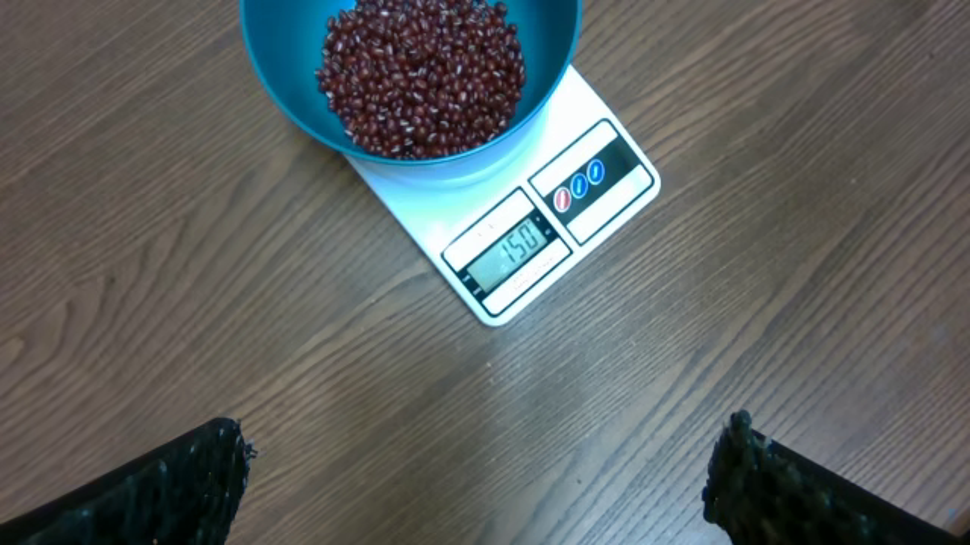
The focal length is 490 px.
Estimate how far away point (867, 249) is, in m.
0.342
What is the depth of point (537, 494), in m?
0.322
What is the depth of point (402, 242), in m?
0.331
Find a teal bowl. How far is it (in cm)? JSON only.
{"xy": [284, 23], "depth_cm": 26.1}
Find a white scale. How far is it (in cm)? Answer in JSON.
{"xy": [510, 211], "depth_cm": 31.4}
